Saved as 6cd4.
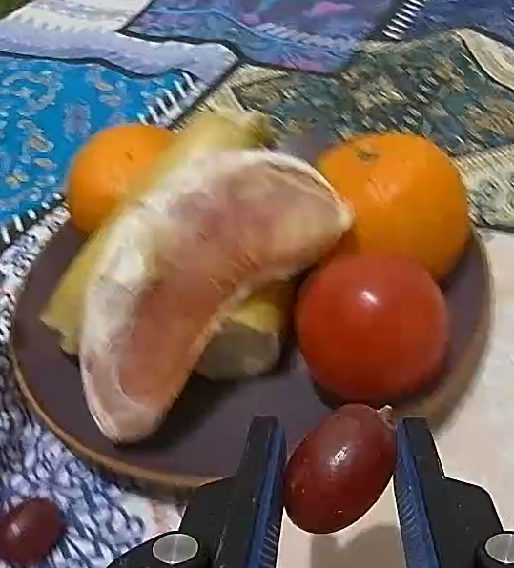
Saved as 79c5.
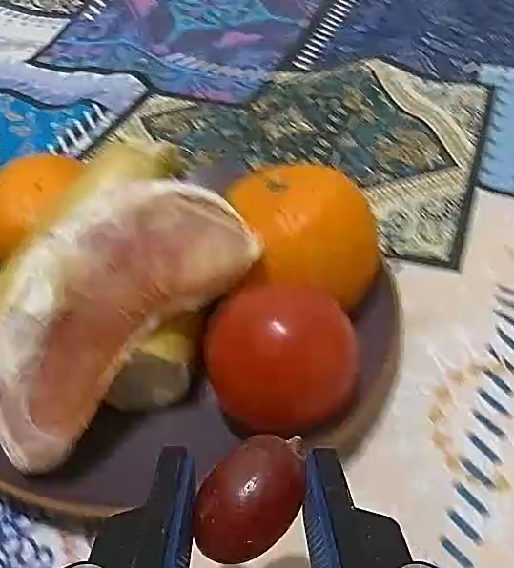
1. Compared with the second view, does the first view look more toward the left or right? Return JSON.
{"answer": "left"}
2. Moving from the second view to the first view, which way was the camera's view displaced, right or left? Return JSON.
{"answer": "left"}
